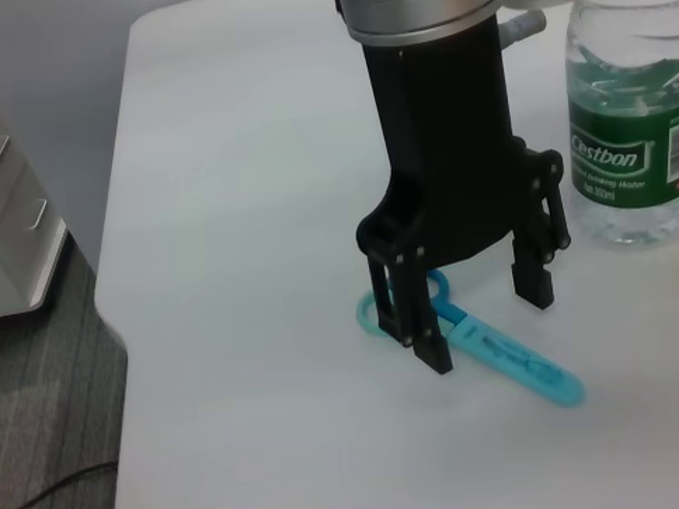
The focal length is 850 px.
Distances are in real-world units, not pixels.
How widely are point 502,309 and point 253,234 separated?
0.534 ft

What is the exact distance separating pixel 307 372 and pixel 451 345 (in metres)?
0.07

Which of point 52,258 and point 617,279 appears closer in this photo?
point 617,279

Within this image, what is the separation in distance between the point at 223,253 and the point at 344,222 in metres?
0.07

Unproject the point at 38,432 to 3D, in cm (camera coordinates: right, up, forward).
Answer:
(-52.0, -30.9, 147.5)

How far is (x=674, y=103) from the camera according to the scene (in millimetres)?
375

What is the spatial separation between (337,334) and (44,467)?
1138mm

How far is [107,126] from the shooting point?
85.6 cm

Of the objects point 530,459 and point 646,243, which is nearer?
point 530,459

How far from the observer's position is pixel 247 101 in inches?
24.63

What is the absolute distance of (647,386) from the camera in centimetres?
37.0

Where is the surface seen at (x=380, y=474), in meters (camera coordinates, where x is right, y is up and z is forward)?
(0.018, -0.095, 0.365)

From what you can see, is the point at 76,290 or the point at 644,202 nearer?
the point at 644,202

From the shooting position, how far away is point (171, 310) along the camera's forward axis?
472 millimetres

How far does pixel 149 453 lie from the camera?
1.314ft

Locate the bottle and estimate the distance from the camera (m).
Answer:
(636, 90), 0.372 m

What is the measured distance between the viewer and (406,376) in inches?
15.81

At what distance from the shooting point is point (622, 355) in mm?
385
